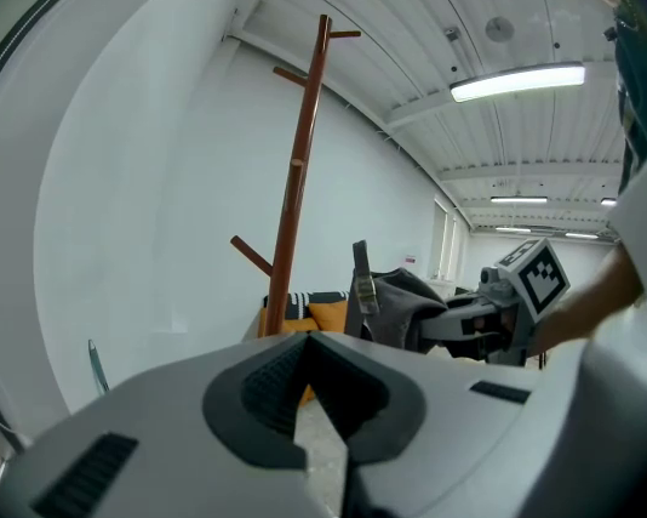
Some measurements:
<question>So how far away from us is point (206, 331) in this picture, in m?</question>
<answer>1.085 meters</answer>
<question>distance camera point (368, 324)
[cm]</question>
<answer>20.1 centimeters</answer>
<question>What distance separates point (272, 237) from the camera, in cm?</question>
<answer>128.6 centimeters</answer>
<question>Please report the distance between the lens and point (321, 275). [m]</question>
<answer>1.626 meters</answer>
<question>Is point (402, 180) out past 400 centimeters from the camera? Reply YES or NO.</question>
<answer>NO</answer>
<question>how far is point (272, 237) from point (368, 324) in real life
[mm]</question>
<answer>1188 millimeters</answer>
